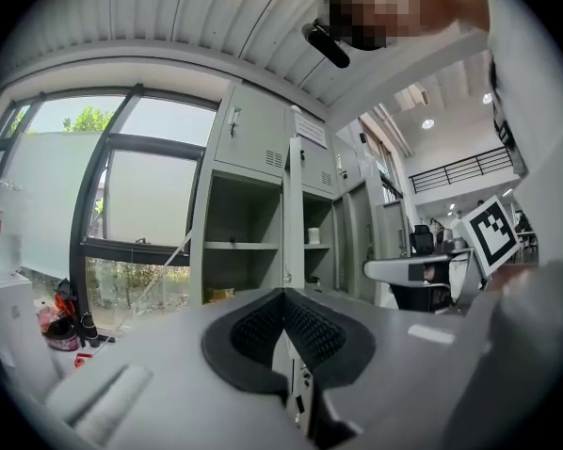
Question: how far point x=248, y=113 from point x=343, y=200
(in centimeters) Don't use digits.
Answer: fifty-three centimetres

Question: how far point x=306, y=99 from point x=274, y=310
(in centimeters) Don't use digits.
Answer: one hundred ninety-four centimetres

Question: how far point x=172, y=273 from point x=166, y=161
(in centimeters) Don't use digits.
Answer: eighty-six centimetres

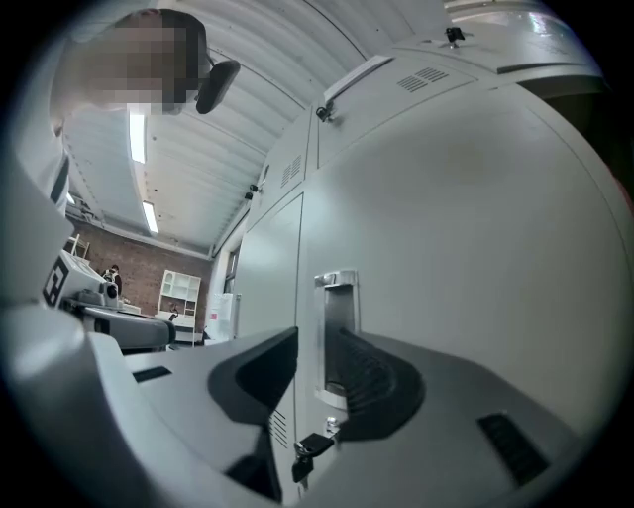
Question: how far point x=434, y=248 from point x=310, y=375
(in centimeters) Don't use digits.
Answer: sixteen centimetres

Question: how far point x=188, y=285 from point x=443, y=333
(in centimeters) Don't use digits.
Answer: four hundred seventy-six centimetres

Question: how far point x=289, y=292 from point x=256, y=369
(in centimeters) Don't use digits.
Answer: thirteen centimetres

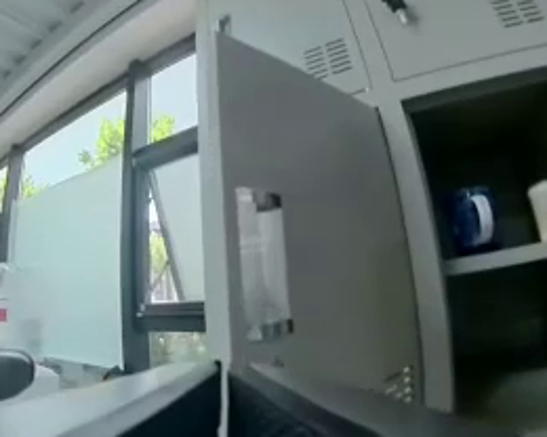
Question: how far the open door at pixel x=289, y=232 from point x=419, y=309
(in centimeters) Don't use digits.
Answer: twenty-one centimetres

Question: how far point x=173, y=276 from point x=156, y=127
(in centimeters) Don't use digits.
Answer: eighty-four centimetres

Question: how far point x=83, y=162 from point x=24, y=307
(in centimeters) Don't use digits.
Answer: one hundred eighteen centimetres

